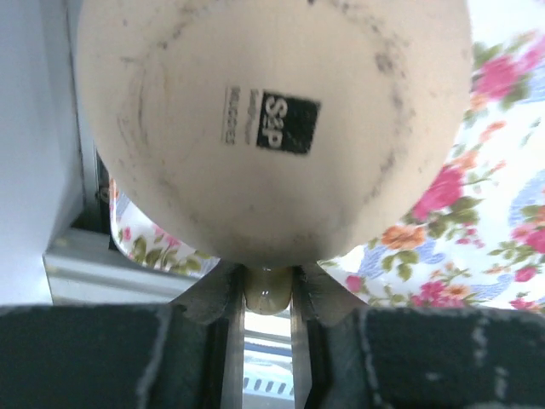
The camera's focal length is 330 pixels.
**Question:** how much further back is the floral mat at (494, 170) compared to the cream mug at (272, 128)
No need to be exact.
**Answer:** 10 cm.

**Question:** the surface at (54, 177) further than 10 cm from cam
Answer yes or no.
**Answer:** Yes.

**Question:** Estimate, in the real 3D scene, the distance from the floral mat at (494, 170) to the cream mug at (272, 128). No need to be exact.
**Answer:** 15 cm.

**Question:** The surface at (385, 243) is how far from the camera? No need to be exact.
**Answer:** 19 cm.

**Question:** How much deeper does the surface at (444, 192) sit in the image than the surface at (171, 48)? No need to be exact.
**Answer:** 11 cm.

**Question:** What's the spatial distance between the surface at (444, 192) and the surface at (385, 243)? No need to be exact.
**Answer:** 4 cm.

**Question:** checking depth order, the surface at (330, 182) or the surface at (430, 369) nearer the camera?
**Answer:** The surface at (430, 369).

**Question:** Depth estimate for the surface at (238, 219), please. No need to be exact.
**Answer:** 8 cm.

